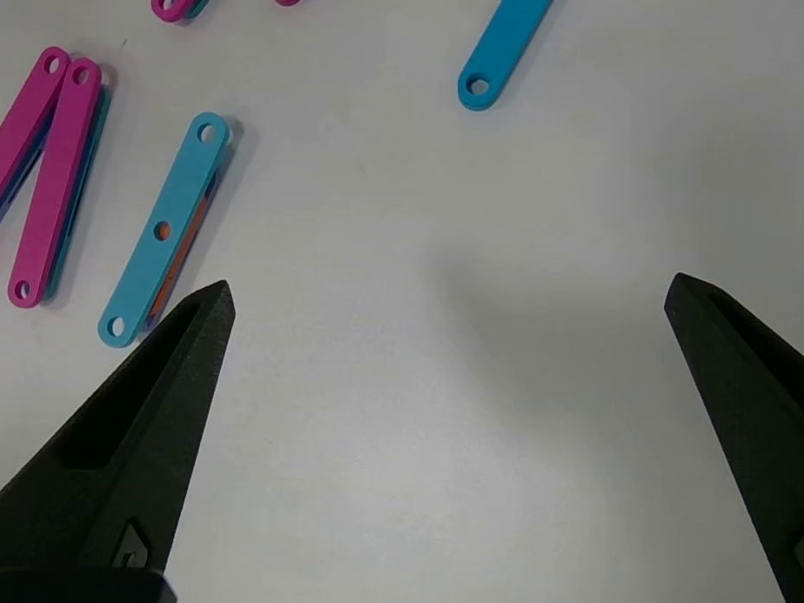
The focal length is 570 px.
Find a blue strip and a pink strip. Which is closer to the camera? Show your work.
Blue strip: at (508, 31), depth ≈ 23.5 cm
Pink strip: at (29, 111), depth ≈ 28.8 cm
Comparison: 23.5 < 28.8
Closer: blue strip
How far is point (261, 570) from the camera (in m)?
0.251
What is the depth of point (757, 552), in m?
0.204
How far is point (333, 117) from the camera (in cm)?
26.0
